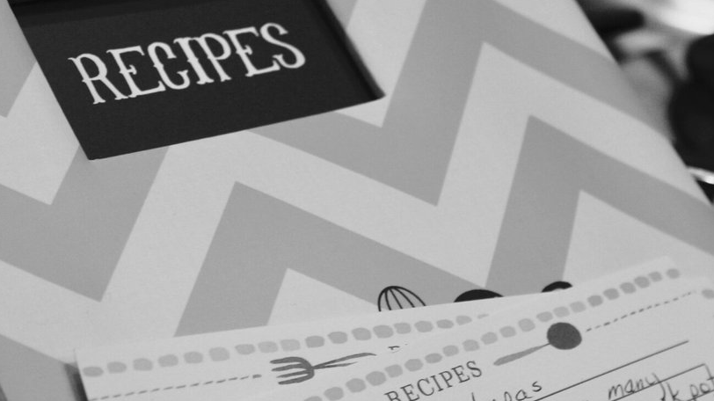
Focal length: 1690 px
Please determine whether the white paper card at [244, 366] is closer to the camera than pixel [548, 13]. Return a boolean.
true
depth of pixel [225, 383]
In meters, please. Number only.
0.391
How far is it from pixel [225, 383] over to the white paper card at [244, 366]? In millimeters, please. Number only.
7
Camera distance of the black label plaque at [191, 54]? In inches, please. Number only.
17.3
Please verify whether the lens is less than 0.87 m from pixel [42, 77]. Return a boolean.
true
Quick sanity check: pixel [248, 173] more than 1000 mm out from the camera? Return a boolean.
false
